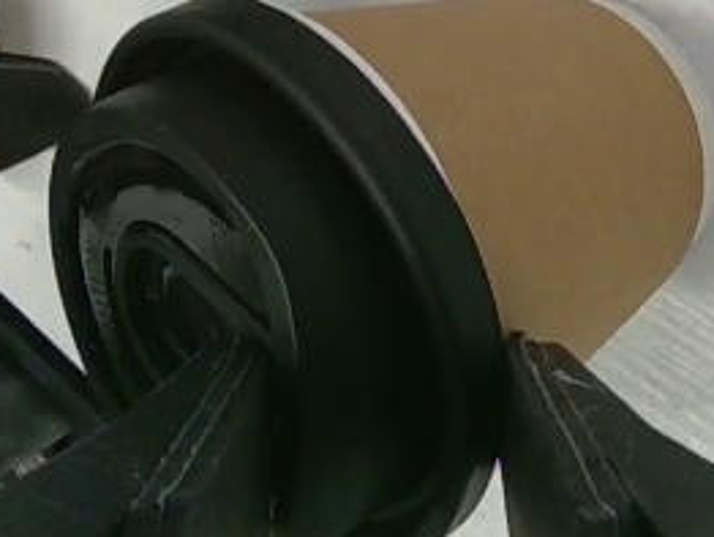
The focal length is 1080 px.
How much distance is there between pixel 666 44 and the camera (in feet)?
0.641

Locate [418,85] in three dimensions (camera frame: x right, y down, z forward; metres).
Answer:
(0.008, -0.024, 0.139)

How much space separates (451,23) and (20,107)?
78 millimetres

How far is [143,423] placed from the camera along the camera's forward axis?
0.104 meters

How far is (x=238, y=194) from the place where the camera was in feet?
0.416

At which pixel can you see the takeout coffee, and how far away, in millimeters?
[538,134], 151 millimeters

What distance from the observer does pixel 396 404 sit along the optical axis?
0.439 ft

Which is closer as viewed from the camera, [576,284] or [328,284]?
[328,284]

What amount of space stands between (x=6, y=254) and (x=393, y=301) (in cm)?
34.2

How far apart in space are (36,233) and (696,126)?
0.955 ft

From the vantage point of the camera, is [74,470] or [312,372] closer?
[74,470]

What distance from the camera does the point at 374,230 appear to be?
0.130 metres

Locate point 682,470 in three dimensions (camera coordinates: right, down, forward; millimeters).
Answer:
(28, 17, 92)

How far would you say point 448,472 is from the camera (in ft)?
0.455

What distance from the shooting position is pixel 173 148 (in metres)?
0.133

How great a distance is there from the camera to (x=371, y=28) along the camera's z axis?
147 mm

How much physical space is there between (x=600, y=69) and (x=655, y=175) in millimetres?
20

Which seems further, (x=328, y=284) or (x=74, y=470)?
(x=328, y=284)
